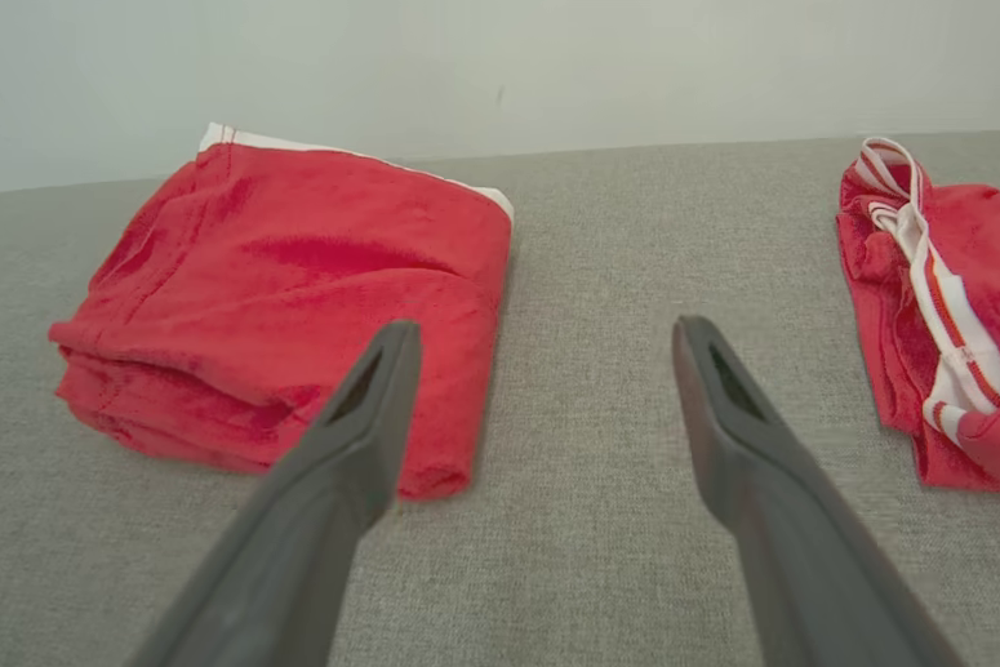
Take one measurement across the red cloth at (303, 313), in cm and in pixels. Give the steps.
True span ≈ 15.8 cm
Endpoints: (92, 280), (493, 343)
Span in pixels = √((493 - 92)² + (343 - 280)²) = 406 px
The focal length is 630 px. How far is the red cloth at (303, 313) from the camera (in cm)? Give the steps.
Distance from the camera = focal length × true span / span in pixels = 630 × 15.8 / 406 = 24.5 cm
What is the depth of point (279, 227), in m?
0.262
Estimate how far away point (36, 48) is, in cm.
62.2
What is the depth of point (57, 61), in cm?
62.7
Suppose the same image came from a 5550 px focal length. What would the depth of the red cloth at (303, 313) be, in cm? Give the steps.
Distance from the camera = focal length × true span / span in pixels = 5550 × 15.8 / 406 = 216.0 cm
